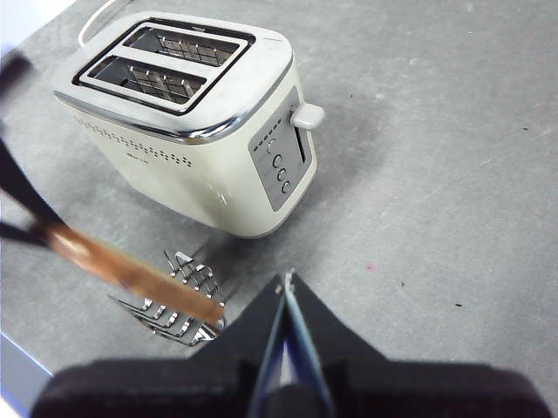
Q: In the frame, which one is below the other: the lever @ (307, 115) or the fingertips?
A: the fingertips
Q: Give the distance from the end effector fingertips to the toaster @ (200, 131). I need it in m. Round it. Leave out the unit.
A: 0.22
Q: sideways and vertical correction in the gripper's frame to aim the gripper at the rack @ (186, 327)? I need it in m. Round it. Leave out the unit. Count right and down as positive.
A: (-0.10, 0.19)
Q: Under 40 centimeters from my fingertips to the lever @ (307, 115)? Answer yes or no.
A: yes
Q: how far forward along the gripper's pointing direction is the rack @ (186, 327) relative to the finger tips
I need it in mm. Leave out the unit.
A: 234
